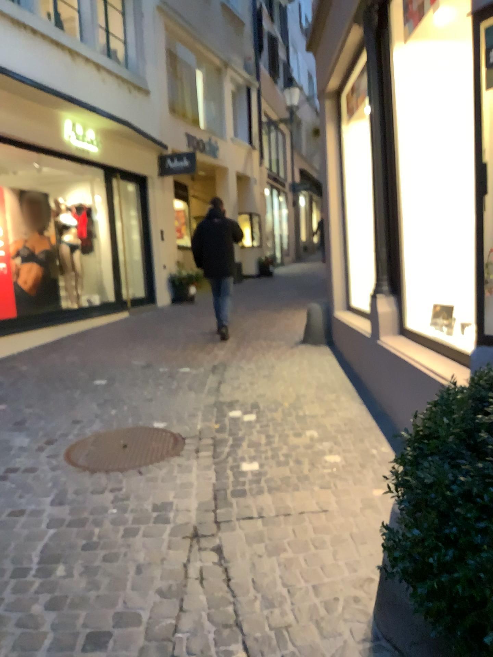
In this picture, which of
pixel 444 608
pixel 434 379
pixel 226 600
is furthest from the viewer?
pixel 434 379

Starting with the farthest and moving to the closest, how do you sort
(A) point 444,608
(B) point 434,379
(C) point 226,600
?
(B) point 434,379 > (C) point 226,600 > (A) point 444,608

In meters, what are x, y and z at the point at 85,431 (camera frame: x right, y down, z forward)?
(-1.09, 0.74, 3.72)

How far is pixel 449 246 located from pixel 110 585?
2.85 m

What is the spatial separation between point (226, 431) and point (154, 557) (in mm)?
1463

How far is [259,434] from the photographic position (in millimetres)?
3582

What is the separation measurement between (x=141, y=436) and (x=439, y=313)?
2095 mm

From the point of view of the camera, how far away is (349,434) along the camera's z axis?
11.3 ft

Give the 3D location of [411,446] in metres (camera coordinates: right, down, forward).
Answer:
(0.33, 0.25, 1.10)

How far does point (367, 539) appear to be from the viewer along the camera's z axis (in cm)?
226

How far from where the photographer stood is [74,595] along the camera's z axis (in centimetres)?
202

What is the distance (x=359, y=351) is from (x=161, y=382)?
1726mm

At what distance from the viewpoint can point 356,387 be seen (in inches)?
170

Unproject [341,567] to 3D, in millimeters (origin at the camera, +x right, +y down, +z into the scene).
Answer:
(366, 937, 2094)

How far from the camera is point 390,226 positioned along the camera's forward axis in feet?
12.2

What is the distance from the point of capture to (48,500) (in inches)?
109

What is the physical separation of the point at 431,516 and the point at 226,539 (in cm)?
161

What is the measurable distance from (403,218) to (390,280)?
42 cm

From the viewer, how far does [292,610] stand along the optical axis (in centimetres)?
190

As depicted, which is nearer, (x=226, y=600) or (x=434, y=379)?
(x=226, y=600)

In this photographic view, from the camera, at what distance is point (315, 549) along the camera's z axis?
223cm
